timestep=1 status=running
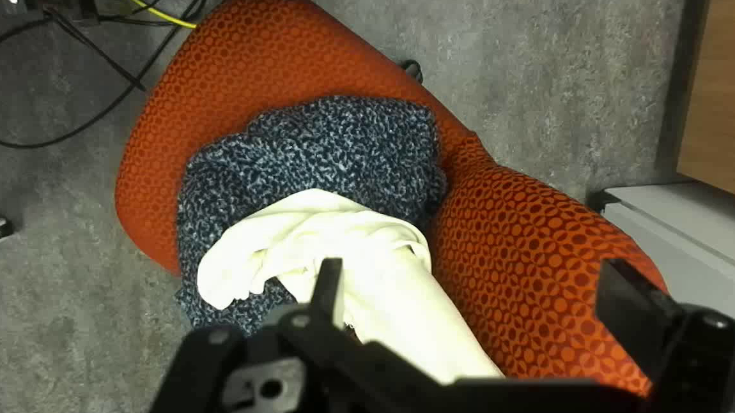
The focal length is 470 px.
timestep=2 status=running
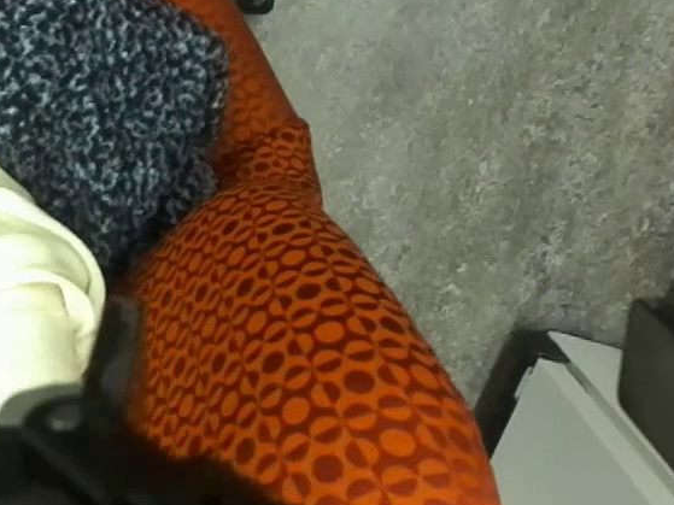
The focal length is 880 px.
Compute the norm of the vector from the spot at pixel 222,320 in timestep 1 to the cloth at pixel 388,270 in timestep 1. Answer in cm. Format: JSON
{"result_cm": 29.9}
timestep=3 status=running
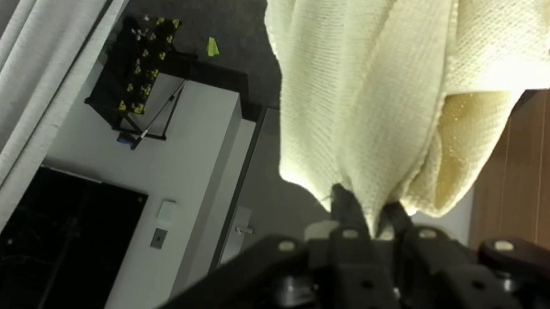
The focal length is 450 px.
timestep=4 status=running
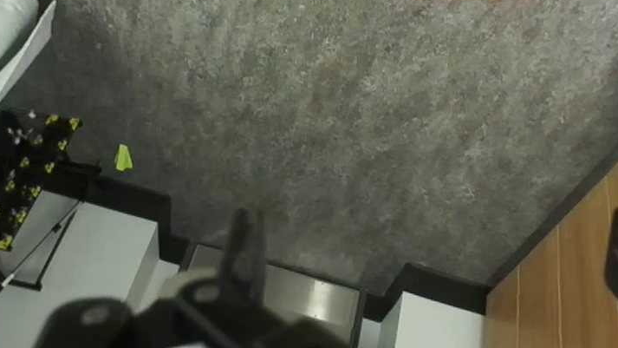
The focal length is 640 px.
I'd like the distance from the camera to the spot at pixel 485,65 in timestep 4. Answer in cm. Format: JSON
{"result_cm": 213.0}
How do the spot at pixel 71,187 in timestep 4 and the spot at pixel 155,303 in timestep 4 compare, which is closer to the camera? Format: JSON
{"result": "spot at pixel 155,303 in timestep 4"}
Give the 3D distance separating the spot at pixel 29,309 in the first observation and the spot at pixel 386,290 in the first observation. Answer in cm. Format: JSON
{"result_cm": 134.0}
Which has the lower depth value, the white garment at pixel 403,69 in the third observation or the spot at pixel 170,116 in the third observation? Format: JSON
{"result": "white garment at pixel 403,69 in the third observation"}
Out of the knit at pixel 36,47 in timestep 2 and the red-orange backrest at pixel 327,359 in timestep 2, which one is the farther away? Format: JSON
{"result": "knit"}
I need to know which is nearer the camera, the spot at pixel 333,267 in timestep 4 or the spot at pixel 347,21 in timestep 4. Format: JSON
{"result": "spot at pixel 347,21 in timestep 4"}
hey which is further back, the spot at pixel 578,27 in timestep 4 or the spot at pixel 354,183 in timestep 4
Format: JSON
{"result": "spot at pixel 354,183 in timestep 4"}
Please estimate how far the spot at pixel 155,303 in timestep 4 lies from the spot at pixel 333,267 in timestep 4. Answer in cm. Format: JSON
{"result_cm": 345.7}
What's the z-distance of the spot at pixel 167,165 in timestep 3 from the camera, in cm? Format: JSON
{"result_cm": 303.7}
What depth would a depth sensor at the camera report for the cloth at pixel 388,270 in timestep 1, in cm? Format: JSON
{"result_cm": 59.5}
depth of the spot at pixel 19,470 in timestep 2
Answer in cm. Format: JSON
{"result_cm": 10.9}
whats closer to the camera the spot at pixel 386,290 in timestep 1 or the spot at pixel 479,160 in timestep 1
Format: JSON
{"result": "spot at pixel 386,290 in timestep 1"}
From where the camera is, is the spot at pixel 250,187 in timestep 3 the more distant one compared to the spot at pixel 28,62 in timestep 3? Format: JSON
{"result": true}
